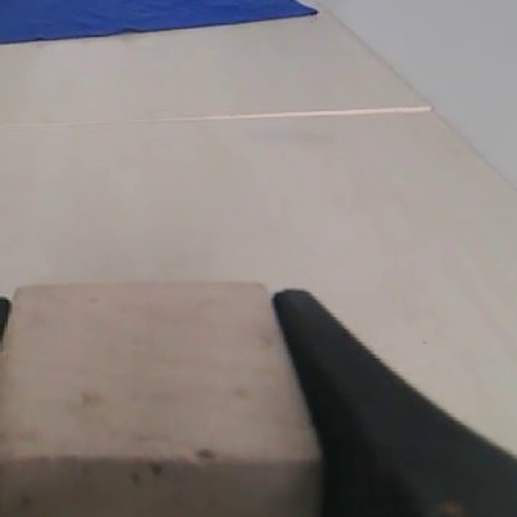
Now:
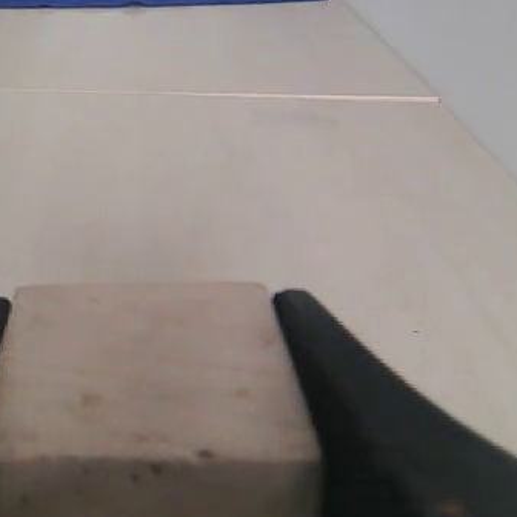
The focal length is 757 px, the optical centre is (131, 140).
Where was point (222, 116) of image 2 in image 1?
[221, 139]
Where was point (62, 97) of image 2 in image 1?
[64, 130]
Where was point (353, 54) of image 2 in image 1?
[344, 68]
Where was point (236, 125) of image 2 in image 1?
[235, 147]
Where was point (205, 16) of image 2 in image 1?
[197, 38]
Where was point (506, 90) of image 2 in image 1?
[495, 97]
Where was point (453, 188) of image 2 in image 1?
[450, 197]
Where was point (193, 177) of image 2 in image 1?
[197, 203]
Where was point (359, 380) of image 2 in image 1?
on the gripper
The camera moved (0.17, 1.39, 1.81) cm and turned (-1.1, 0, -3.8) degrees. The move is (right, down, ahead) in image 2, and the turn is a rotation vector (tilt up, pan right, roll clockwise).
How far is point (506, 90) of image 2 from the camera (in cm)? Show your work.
In image 1: (495, 97)
Lens distortion: small
Without the rotation = (495, 97) rotated by (1.1, 0, 3.8) degrees = (498, 107)
Disparity in y = 107 - 90 = 17 px
Pixels from centre = 107 - 140 = -33 px
Depth = (focal length × move down - pixels from centre × move ahead) / disparity = (757 × 1.39 - (-33) × 1.81) / 17 = (1052.23 - (-59.73)) / 17 = 1111.96 / 17 = 65.4 cm
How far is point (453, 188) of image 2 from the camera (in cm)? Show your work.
In image 1: (450, 197)
Lens distortion: small
Without the rotation = (450, 197) rotated by (1.1, 0, 3.8) degrees = (446, 203)
Disparity in y = 203 - 188 = 15 px
Pixels from centre = 203 - 140 = 63 px
Depth = (focal length × move down - pixels from centre × move ahead) / disparity = (757 × 1.39 - 63 × 1.81) / 15 = (1052.23 - 114.03) / 15 = 938.2 / 15 = 62.5 cm
